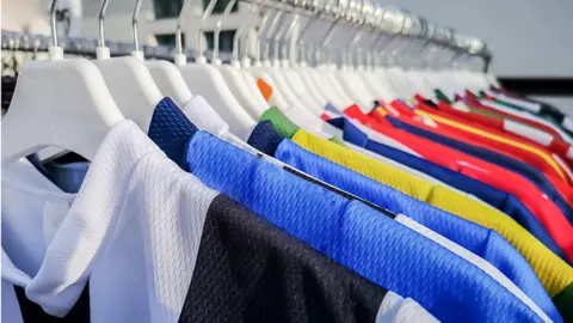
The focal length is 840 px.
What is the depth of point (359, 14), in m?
1.206
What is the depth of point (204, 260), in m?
0.707
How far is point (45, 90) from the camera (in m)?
0.803
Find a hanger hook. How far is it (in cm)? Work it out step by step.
Location: (259, 32)
Endpoints: (256, 60), (267, 8)
Size in the image = √((267 − 256)² + (60 − 8)²) = 53 px
Real size ≈ 7.0 cm
Depth = focal length × real size / size in the image = 840 × 7.0 / 53 = 110.9 cm
